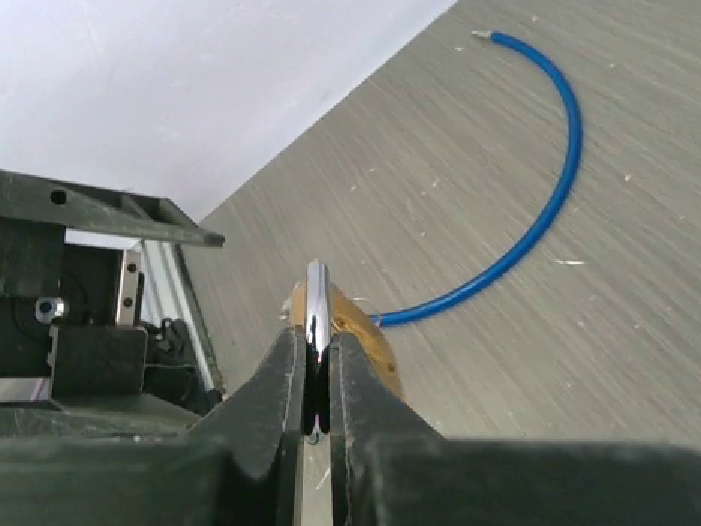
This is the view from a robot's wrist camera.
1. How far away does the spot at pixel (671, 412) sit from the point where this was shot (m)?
The depth is 0.433 metres.
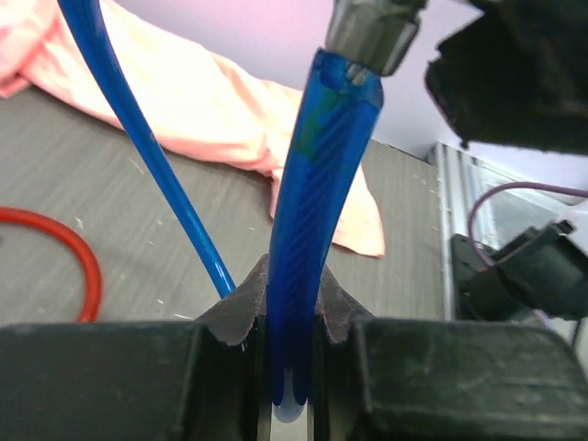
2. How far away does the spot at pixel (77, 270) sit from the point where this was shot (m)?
The depth is 0.315 metres.
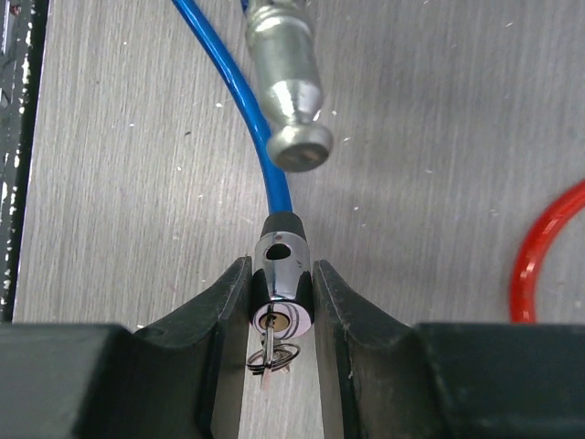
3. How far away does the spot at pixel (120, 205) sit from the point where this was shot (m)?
The depth is 0.244 metres.
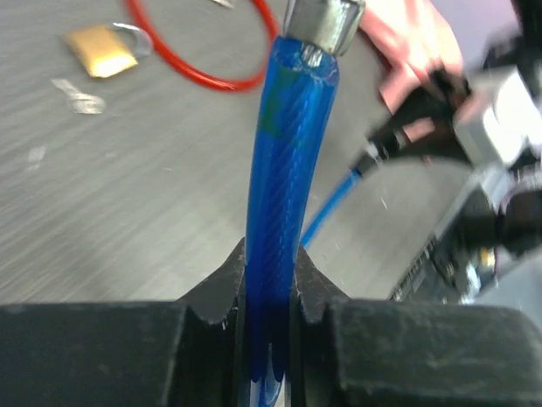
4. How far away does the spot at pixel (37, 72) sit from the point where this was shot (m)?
The depth is 0.312 metres.
